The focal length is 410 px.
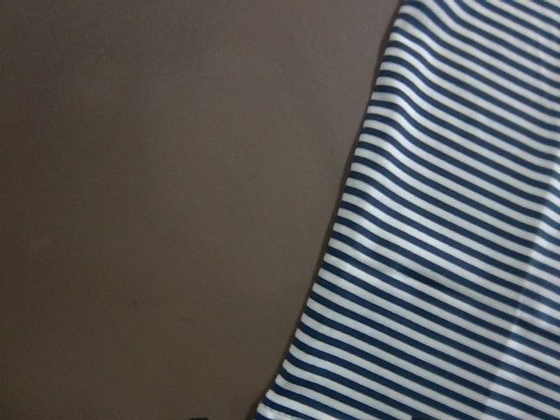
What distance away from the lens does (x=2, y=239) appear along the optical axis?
0.517 feet

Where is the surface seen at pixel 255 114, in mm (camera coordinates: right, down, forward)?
(-10, -40, 165)

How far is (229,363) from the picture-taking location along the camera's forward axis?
6.30 inches

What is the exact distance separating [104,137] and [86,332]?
0.251ft

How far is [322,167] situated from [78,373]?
125mm

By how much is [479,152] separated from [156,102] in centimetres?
13.6

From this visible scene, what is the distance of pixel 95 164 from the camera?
161mm

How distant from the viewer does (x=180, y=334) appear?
16.0 cm

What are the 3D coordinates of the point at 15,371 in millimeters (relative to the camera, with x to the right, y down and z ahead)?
(-102, 61, 155)

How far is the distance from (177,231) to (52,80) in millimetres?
78

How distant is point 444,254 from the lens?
168mm

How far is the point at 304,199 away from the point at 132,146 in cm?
7.2

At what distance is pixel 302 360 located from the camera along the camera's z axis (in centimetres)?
15.9

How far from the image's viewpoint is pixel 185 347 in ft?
0.523

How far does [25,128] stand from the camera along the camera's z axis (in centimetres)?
16.0

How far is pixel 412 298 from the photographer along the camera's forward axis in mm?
164

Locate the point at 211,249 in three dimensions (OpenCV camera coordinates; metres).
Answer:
(-0.028, 0.015, 0.162)

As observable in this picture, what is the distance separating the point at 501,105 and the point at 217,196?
0.127m
